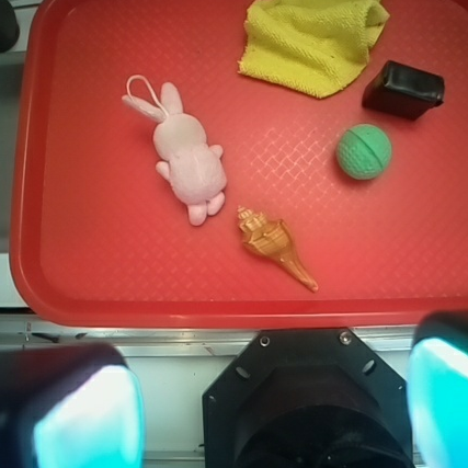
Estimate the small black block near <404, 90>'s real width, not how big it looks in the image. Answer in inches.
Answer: 2.2 in.
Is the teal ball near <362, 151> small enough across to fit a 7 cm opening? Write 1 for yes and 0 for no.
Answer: 1
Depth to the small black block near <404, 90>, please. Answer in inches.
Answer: 10.3 in.
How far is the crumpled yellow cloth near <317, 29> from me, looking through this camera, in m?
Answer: 0.291 m.
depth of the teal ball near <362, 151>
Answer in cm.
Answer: 25.8 cm.
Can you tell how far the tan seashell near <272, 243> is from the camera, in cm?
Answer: 26.4 cm.
